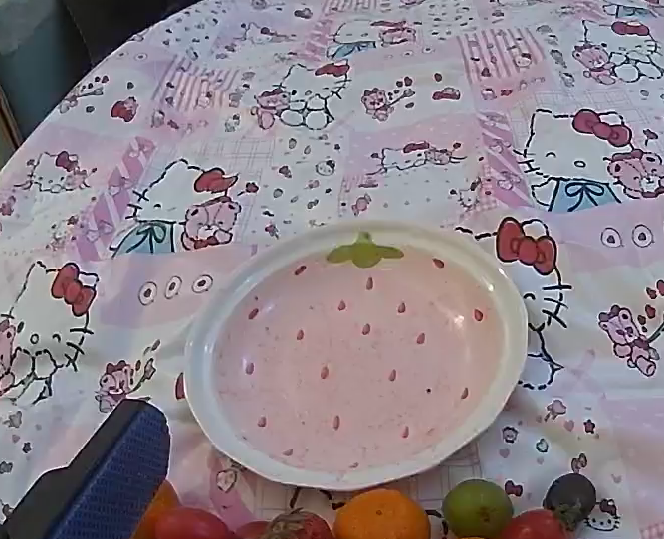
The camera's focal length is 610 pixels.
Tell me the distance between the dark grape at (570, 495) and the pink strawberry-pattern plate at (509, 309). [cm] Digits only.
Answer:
12.0
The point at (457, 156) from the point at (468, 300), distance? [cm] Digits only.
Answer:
15.5
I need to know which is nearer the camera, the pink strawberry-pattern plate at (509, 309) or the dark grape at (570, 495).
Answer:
dark grape
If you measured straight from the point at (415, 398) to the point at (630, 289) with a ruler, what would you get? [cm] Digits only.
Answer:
14.4
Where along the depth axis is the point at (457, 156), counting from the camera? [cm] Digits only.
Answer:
47.7
